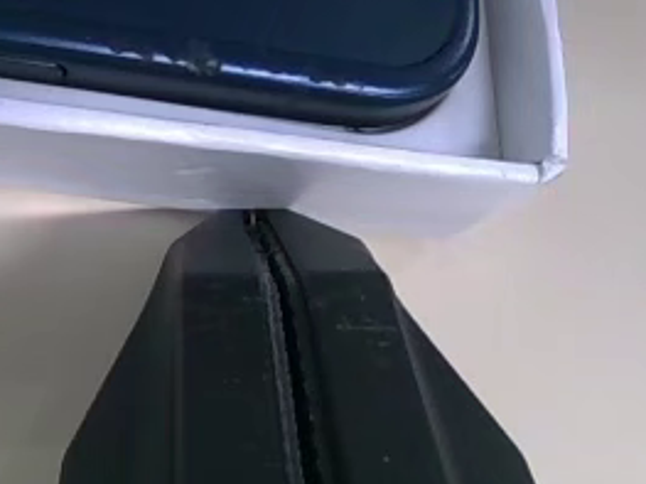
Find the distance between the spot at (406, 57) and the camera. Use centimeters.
9.7cm

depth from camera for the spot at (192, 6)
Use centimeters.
8.8cm

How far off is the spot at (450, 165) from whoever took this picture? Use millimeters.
95mm

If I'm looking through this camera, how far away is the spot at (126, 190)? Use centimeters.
9.3cm

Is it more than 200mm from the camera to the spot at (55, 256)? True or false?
false

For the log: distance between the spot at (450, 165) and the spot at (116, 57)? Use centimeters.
3.3cm

